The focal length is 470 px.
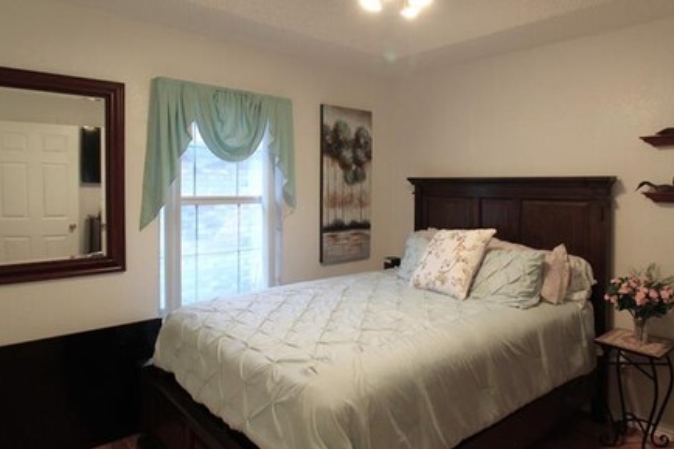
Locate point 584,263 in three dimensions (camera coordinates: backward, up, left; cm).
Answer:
(-280, -24, -156)

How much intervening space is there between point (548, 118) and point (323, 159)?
69.0 inches

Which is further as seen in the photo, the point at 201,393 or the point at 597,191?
the point at 597,191

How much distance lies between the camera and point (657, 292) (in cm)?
237

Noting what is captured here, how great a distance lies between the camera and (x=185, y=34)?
3122mm

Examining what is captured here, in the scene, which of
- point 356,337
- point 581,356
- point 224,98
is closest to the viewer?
point 356,337

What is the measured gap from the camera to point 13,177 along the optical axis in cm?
264

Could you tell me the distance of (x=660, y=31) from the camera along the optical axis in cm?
253

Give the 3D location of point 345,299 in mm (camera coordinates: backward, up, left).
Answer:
(-2733, -427, -60)

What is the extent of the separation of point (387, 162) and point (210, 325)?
247cm

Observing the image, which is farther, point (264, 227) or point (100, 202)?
point (264, 227)

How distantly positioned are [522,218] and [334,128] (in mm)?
1672

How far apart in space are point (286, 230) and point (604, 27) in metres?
2.60

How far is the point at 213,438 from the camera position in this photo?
79.0 inches

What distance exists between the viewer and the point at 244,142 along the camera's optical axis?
337 cm

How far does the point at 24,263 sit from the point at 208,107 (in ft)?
4.47

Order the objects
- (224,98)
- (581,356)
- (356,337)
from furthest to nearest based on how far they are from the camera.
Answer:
(224,98)
(581,356)
(356,337)

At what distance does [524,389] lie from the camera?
2235 millimetres

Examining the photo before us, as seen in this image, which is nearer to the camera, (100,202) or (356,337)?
(356,337)

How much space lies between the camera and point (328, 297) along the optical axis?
9.09 feet

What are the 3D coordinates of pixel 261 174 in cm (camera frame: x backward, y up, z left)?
(-367, 39, 56)

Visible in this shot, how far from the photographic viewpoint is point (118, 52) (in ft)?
9.50

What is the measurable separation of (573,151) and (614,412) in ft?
5.58
